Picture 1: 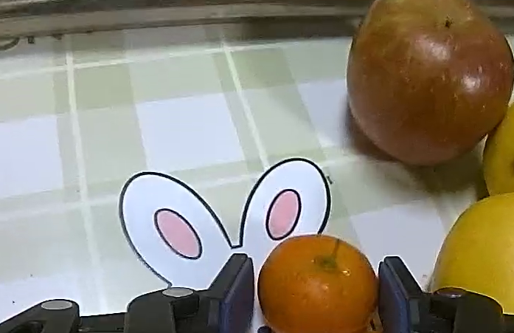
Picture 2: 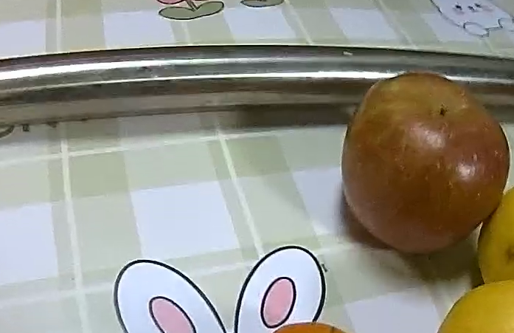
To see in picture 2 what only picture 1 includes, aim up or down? down
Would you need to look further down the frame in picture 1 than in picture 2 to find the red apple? no
